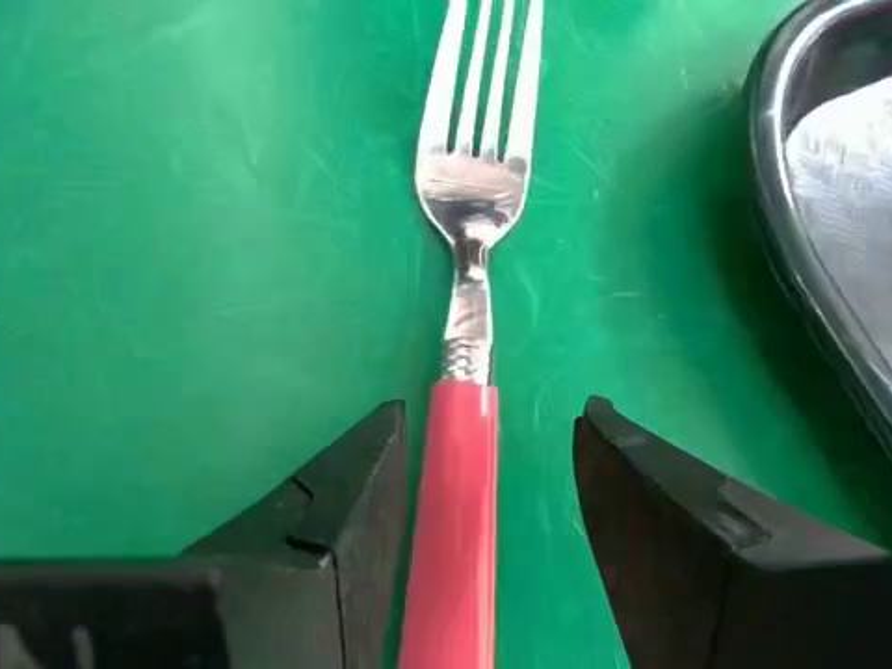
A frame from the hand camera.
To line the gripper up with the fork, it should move 0.4 centimetres left and 4.0 centimetres up.
